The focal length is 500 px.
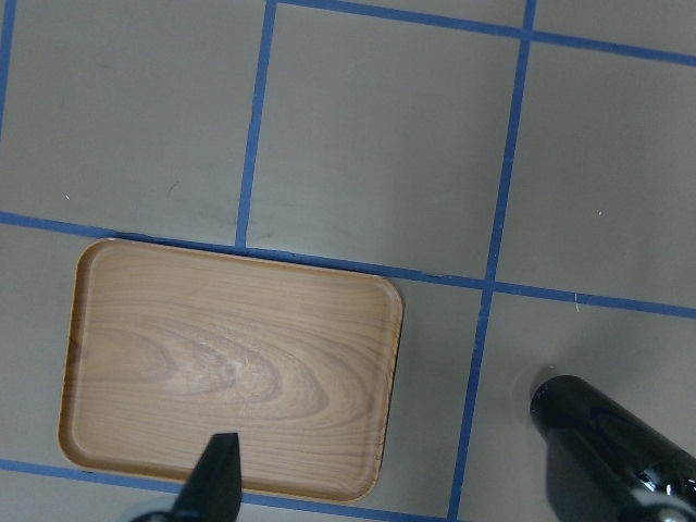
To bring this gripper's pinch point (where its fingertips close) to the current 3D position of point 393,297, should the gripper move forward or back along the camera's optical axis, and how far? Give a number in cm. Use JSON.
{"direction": "forward", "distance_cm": 32.2}

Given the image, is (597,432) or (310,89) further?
(310,89)

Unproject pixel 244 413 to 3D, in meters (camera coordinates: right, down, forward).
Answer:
(-0.105, 0.149, 0.488)

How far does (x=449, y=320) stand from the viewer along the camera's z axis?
1.604 ft

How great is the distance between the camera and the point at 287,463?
0.49m

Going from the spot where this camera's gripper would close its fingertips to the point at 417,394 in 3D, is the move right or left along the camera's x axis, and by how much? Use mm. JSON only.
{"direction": "right", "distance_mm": 51}

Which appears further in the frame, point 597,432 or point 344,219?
point 344,219

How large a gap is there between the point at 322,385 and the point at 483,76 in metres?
0.33

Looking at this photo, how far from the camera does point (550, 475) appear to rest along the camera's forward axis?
14.7 centimetres

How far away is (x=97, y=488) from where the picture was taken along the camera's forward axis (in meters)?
0.49

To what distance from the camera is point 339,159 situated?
18.91 inches

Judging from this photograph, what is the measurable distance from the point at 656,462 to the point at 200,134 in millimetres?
451

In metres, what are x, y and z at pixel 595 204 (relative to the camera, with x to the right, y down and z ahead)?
(0.234, -0.053, 0.486)

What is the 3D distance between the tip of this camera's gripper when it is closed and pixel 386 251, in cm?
33.2

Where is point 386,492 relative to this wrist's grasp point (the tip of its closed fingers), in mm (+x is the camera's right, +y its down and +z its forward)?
(21, 171, 336)

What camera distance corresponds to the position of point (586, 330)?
19.35 inches

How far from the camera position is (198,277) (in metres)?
0.48

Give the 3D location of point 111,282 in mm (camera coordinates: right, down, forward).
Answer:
(-230, 21, 479)

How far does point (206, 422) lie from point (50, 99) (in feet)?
1.12

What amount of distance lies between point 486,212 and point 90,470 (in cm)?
45.8

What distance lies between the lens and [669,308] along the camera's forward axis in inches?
19.36

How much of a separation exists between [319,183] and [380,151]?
66mm

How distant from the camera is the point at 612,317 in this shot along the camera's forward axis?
49.1 cm

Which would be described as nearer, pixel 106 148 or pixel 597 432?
pixel 597 432

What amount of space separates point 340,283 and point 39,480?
1.158 feet
